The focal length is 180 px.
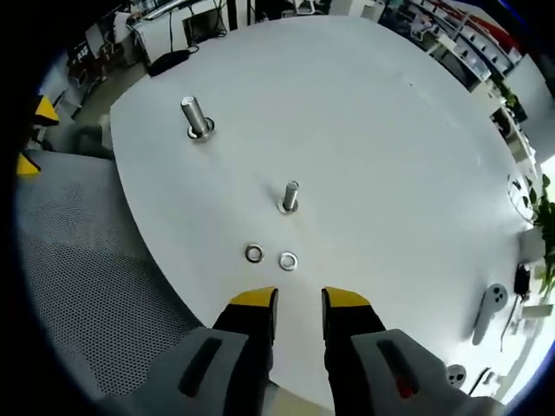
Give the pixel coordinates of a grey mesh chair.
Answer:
(78, 286)

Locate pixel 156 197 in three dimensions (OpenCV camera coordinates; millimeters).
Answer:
(-169, -13, 183)

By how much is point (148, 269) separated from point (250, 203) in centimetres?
15.9

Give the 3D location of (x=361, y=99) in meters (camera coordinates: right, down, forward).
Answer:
(0.117, -0.184, 0.256)

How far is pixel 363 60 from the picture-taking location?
0.309m

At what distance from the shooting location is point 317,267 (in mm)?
179

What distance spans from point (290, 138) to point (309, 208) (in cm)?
9.3

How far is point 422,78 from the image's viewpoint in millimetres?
337

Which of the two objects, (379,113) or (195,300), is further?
(379,113)

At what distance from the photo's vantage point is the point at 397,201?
0.208m

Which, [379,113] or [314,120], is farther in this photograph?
[379,113]

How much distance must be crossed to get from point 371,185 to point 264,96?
19.8 cm

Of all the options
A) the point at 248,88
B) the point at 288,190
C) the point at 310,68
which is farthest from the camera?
the point at 310,68

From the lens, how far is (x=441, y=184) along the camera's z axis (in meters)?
0.227

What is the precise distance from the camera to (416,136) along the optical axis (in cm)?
24.8

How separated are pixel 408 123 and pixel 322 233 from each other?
258mm

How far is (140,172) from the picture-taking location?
19.0cm

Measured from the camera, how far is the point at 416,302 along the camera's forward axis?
17.5 cm
